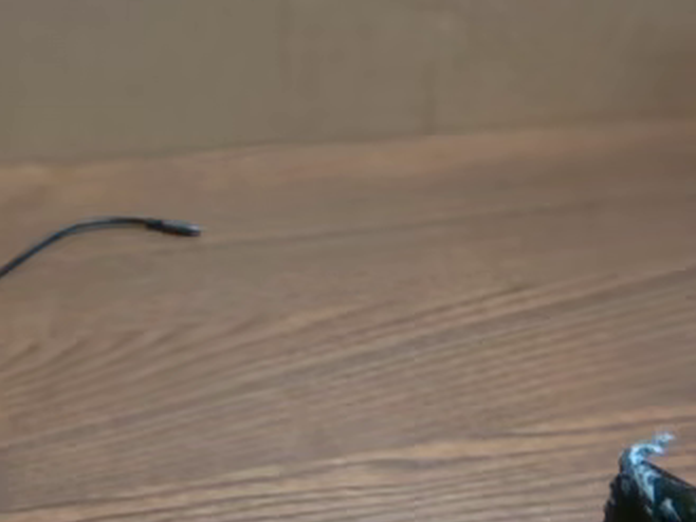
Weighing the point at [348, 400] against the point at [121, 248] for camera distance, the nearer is the point at [348, 400].
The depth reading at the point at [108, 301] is 44.8cm.
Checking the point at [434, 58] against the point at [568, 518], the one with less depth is the point at [568, 518].
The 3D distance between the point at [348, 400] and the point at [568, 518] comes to 12.5cm.
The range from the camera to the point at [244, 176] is 60.4cm.
